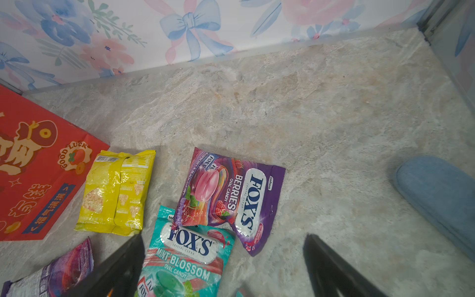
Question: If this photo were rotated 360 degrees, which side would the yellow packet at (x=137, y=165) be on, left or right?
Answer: left

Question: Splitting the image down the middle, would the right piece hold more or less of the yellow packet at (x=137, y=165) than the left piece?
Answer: less

